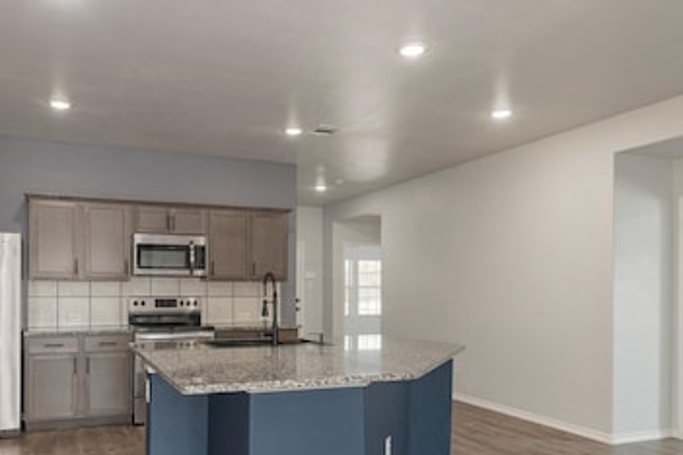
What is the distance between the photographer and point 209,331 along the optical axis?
5799mm

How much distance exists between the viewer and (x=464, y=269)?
7041mm

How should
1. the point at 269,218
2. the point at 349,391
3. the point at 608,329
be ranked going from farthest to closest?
the point at 269,218, the point at 608,329, the point at 349,391

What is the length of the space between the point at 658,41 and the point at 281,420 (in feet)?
10.0

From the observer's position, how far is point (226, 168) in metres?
6.49

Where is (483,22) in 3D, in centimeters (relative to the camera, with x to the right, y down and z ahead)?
(73, -107, 344)

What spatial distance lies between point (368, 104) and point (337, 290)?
5938 mm

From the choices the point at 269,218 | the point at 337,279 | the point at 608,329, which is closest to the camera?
the point at 608,329

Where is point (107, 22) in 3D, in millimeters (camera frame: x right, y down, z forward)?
(-1247, -1078, 3243)

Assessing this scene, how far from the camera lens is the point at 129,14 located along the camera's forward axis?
10.4 feet

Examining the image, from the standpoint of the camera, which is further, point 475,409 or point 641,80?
point 475,409

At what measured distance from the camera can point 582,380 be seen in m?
5.52

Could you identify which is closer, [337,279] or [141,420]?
[141,420]

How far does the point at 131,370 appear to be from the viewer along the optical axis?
5.43m

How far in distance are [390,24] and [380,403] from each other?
205cm

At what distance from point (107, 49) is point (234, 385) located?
2.26m

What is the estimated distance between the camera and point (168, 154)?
6.19 meters

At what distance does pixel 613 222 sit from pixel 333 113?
253 cm

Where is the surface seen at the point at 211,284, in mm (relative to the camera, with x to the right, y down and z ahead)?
(-1393, 616, 6304)

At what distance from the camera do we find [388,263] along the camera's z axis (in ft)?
28.0

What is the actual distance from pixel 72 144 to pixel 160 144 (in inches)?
33.2

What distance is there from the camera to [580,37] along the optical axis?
3721mm
